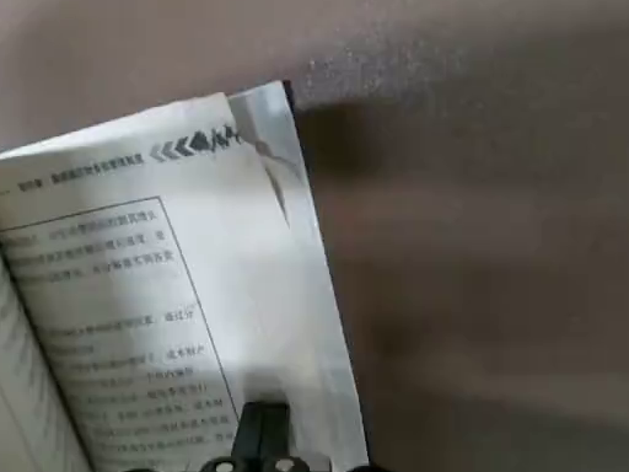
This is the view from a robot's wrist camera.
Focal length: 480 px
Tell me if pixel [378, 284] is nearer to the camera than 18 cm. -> Yes
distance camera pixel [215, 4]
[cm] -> 12.5 cm
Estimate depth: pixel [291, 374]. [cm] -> 13.9 cm
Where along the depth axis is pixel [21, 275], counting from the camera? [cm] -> 14.5 cm
